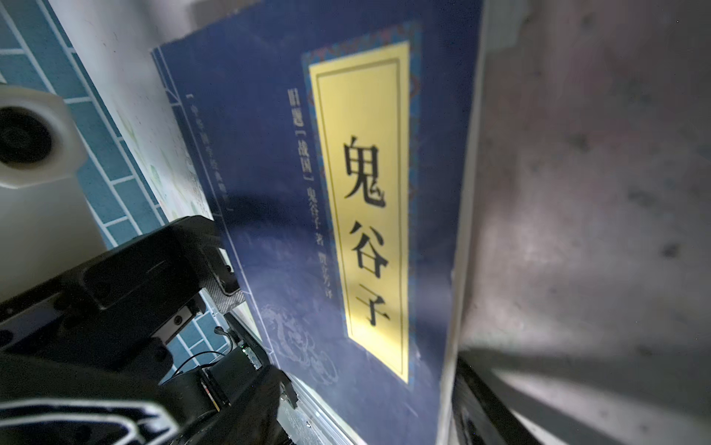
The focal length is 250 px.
The distance between the lens and the spot at pixel (278, 236) is 9.6cm.
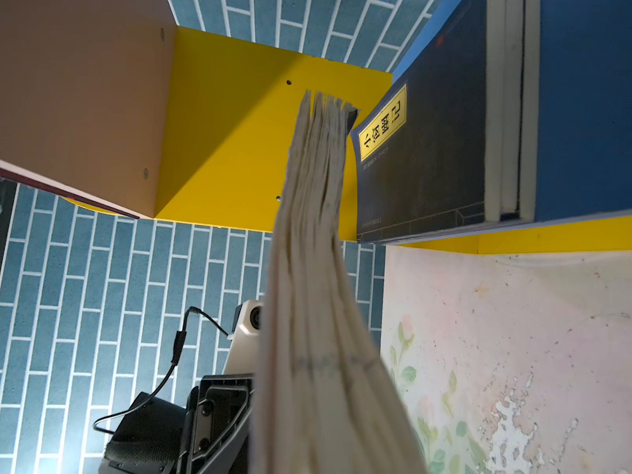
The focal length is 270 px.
The distance between the lens and the spot at pixel (519, 181) is 14.5cm.
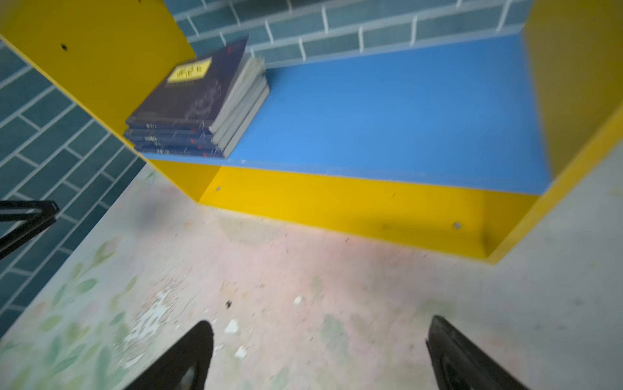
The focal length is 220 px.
The distance between the lens and the spot at pixel (402, 365) is 23.3cm.
